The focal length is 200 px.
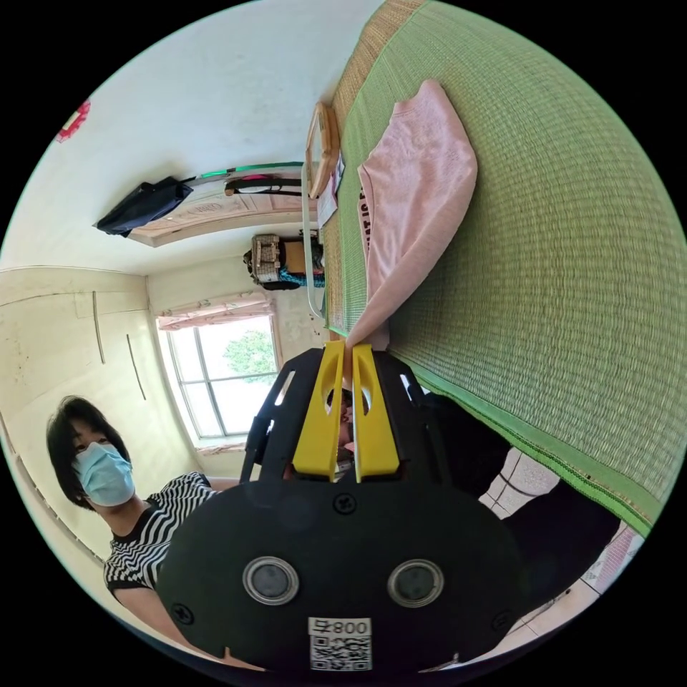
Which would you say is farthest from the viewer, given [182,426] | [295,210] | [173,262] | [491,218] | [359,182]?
[182,426]

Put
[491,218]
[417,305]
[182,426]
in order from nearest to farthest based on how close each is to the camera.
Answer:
[491,218]
[417,305]
[182,426]

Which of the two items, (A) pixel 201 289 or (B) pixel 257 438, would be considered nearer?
(B) pixel 257 438

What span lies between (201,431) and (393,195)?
14.715ft

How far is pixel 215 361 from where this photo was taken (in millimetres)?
2880

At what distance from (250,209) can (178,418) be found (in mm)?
3585

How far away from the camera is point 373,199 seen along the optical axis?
13.21 inches

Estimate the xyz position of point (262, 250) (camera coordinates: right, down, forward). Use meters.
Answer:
(-0.890, -1.073, 1.924)

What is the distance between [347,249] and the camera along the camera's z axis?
581 mm

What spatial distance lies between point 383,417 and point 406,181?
1.126 feet

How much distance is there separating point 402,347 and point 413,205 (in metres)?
0.23

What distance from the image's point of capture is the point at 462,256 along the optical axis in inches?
7.64

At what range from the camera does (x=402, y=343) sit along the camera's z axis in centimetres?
33.9

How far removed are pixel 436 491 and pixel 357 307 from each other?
534mm

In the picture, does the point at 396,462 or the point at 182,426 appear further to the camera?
the point at 182,426

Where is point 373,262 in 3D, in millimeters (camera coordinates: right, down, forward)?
(58, -175, 377)

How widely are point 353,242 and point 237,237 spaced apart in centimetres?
205.0

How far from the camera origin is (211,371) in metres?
2.91

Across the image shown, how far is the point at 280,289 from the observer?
2.59 meters

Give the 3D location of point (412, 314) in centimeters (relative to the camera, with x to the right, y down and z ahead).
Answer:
(10.8, -5.6, 30.6)

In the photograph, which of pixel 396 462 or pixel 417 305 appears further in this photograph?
pixel 417 305

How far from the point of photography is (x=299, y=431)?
0.227 feet

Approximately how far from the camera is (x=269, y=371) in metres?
3.15
